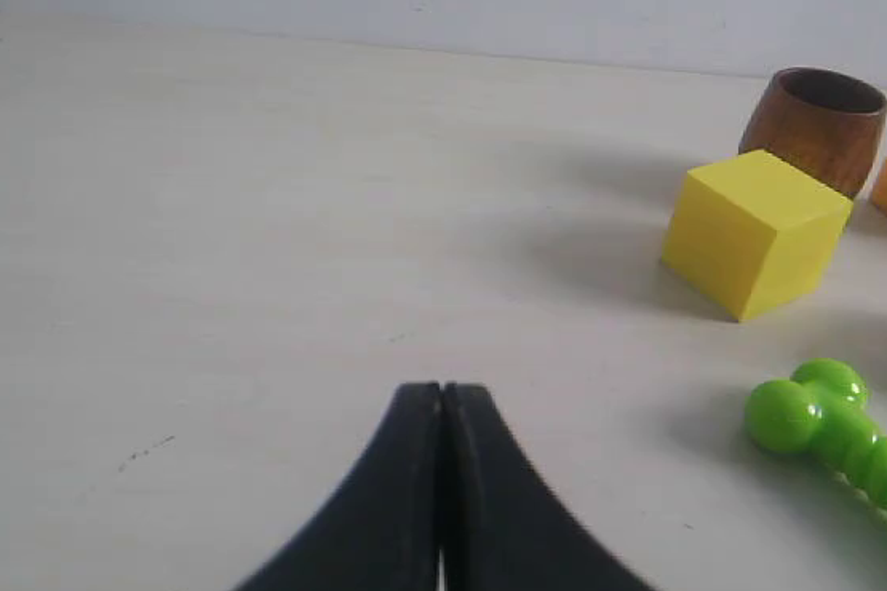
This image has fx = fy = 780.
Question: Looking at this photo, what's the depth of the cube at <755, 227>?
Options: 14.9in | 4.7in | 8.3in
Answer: 14.9in

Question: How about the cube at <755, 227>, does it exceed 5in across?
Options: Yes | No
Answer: No

